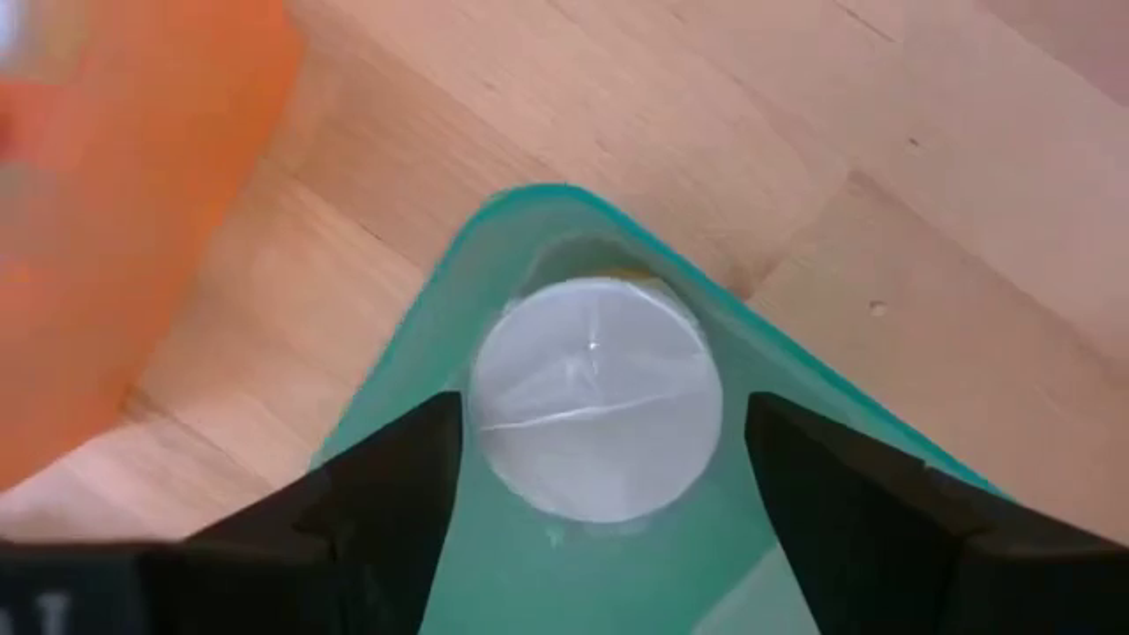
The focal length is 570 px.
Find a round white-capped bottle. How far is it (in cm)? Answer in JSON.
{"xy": [600, 404], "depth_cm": 10.0}
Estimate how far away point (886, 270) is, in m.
0.154
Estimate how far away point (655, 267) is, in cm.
16.3
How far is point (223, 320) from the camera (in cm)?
18.9
